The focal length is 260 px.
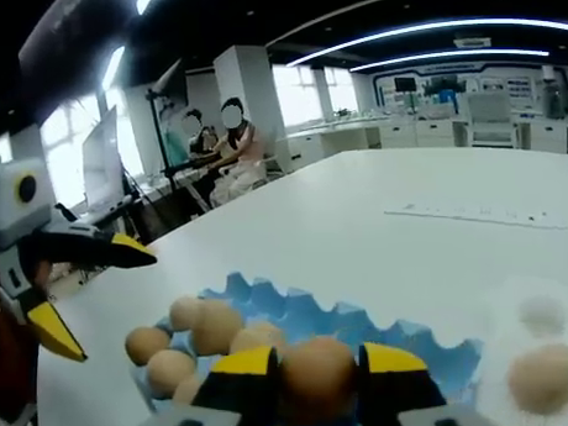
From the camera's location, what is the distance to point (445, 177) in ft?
1.584

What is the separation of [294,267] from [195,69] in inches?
213.72

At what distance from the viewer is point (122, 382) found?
0.596 ft

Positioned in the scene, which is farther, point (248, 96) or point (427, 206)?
point (248, 96)

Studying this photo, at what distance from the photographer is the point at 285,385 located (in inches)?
3.41

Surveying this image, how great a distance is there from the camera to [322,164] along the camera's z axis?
0.887 metres

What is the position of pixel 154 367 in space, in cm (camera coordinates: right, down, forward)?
(-8.7, 9.6, 13.1)

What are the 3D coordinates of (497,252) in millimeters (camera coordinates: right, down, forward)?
(233, 42, 213)

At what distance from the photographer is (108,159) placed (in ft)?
1.866

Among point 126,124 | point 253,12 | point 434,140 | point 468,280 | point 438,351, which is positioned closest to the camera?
point 438,351

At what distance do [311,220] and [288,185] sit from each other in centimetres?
30.0

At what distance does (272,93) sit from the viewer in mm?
4405

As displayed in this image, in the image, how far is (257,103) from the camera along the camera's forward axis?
13.752 ft

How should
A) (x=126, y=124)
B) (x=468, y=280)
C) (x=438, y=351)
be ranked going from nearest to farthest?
(x=438, y=351) < (x=468, y=280) < (x=126, y=124)

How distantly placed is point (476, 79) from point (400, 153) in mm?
6798

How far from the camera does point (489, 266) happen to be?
0.200 metres

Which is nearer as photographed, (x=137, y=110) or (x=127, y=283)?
(x=127, y=283)

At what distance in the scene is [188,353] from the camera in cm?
16.1

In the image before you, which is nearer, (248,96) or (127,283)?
(127,283)

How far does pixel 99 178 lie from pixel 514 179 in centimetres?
103.8

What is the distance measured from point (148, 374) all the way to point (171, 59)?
194.30 inches

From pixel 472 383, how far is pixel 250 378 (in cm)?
11.4

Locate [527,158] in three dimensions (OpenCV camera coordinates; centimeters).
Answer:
(66.3, -16.7, 46.9)
